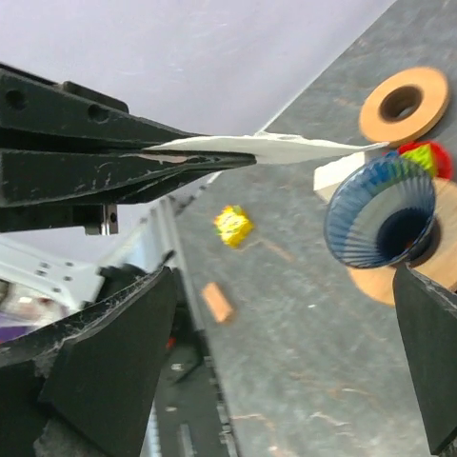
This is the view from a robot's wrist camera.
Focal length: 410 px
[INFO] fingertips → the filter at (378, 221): 24 cm.
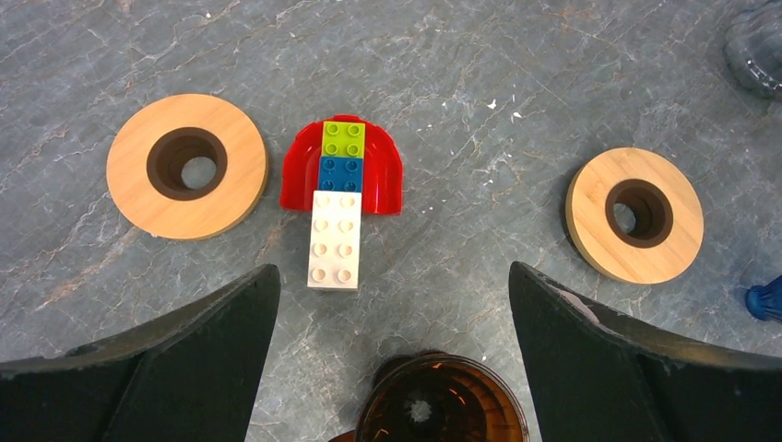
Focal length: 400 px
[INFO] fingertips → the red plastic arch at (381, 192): 18 cm.
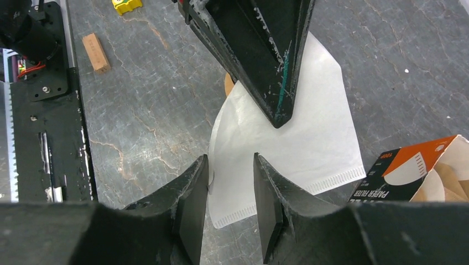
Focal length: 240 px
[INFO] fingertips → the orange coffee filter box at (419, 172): 23 cm.
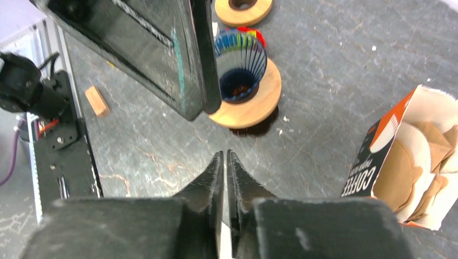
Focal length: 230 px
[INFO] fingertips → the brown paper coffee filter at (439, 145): 24 cm.
